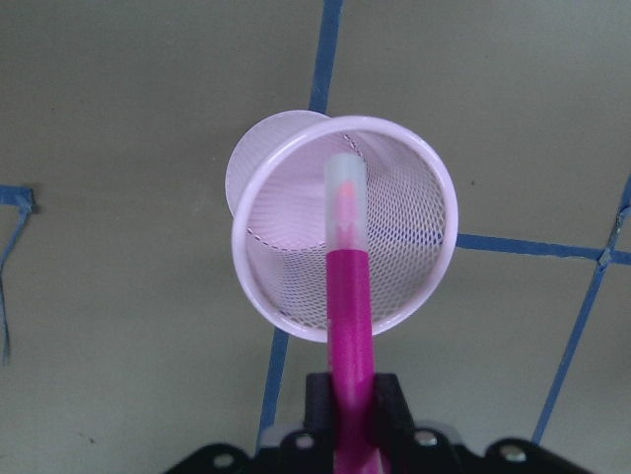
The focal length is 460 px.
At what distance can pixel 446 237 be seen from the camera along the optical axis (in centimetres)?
18.6

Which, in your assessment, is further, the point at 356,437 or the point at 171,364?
the point at 171,364

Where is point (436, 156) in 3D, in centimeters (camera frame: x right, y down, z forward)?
(4.4, -2.9, 17.3)

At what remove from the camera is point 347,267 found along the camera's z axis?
16.0 centimetres

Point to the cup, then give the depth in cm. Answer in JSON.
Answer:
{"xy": [438, 211], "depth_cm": 18.6}

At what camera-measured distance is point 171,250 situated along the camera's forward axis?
0.840 ft

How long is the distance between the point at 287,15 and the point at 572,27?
0.18 meters

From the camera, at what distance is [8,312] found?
24.4 centimetres

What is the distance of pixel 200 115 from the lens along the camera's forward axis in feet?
0.78

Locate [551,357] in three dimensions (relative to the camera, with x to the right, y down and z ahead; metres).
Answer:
(0.184, 0.099, 0.364)

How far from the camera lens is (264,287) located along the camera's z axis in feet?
0.62

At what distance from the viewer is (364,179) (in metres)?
0.18

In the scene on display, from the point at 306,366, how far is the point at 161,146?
0.550 ft

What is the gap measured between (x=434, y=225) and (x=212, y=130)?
127 millimetres

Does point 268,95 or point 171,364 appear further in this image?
point 171,364

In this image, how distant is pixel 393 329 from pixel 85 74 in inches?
9.32

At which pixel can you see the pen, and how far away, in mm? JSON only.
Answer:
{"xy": [350, 286], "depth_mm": 157}

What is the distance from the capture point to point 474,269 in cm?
31.6
